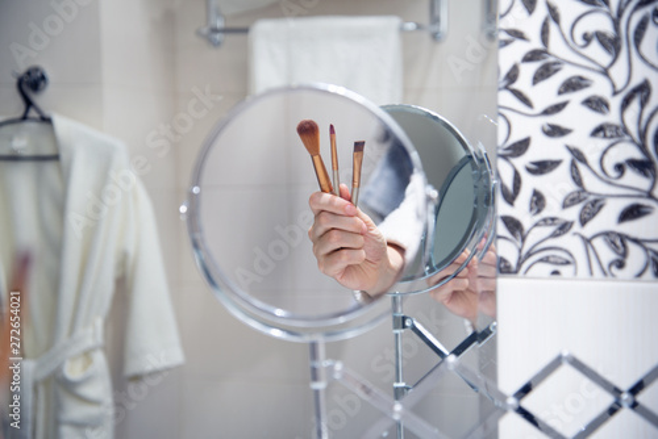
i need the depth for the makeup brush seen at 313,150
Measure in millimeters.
622 millimetres
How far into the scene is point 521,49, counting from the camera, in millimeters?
642 millimetres
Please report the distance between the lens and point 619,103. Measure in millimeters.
628 millimetres
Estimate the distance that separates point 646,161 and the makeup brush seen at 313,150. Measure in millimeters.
289 millimetres
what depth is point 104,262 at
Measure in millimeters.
887 millimetres
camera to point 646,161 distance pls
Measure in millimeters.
627 millimetres
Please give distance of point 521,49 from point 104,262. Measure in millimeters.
550 millimetres
